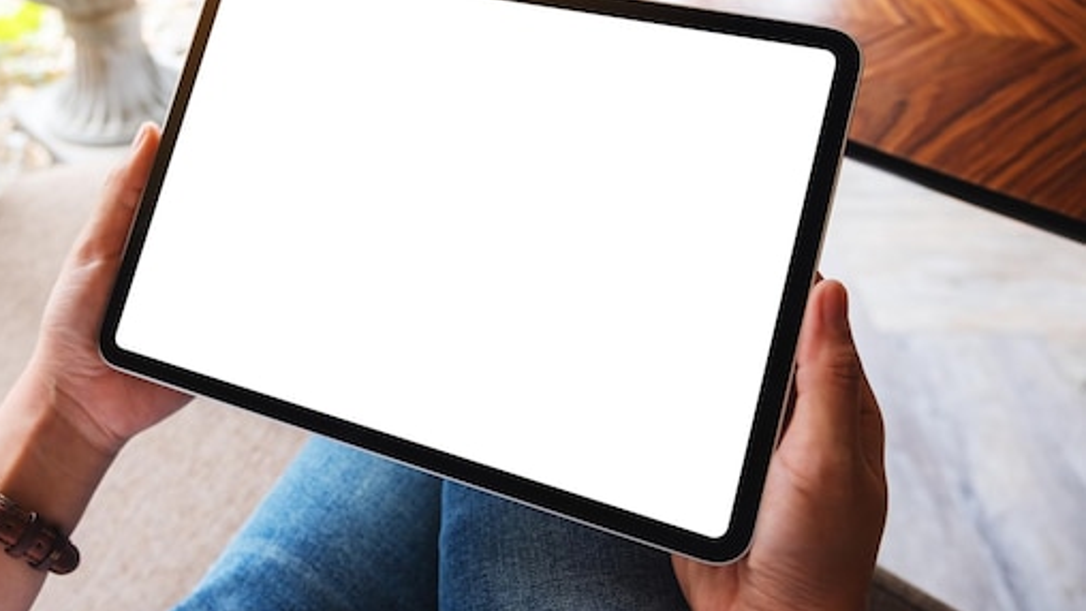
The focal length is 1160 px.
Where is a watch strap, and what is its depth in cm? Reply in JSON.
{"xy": [5, 524], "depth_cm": 44.8}
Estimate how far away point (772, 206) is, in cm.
38.7
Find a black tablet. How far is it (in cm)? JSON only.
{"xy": [492, 229], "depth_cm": 41.4}
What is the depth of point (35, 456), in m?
0.47
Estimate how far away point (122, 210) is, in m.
0.47
